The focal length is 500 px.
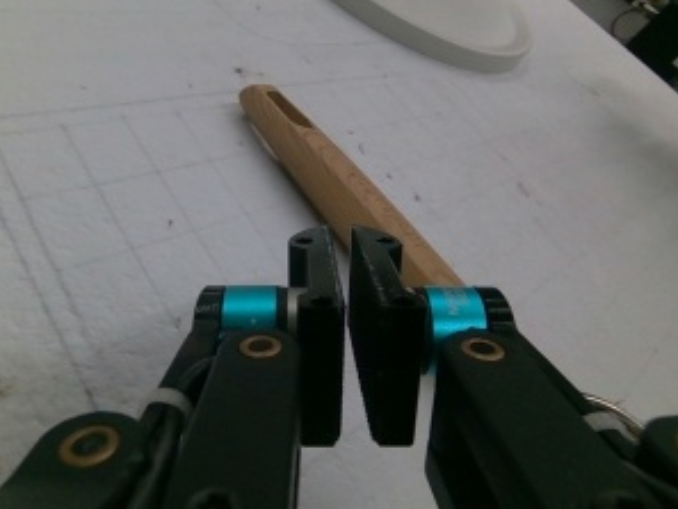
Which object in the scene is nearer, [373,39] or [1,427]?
[1,427]

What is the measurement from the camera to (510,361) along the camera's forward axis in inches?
2.54

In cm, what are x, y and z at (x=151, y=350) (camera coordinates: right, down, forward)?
(-4.6, 2.4, 11.8)

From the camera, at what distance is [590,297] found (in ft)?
0.736

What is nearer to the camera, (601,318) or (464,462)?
(464,462)

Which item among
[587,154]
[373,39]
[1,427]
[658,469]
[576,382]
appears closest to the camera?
[658,469]

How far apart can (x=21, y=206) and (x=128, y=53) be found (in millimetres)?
83

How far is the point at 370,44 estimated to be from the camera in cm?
27.2

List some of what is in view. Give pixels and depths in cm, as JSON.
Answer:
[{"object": "wooden handle", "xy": [327, 179], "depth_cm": 16.4}]

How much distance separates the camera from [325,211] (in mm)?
166

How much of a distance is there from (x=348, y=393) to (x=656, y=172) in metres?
0.324

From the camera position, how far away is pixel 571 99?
0.365 m

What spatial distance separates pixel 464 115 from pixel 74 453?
0.859 feet

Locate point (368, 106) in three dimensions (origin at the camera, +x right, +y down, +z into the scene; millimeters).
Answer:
(13, -69, 232)

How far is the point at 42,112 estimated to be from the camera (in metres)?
0.143

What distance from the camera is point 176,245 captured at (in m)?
0.139

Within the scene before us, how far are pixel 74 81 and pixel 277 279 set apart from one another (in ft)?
0.314

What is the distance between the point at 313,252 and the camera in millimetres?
90
